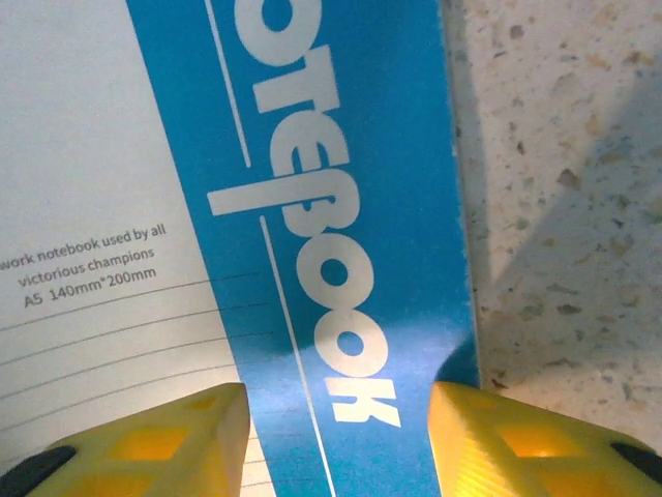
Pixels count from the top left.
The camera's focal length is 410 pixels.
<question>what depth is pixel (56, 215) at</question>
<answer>10 cm.</answer>
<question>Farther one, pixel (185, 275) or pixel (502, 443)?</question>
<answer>Pixel (185, 275).</answer>
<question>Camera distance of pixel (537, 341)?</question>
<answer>8 cm.</answer>
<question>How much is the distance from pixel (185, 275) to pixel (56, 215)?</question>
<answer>4 cm.</answer>
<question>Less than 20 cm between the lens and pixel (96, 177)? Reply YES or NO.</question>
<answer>YES.</answer>
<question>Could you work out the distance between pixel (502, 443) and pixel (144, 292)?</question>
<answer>9 cm.</answer>
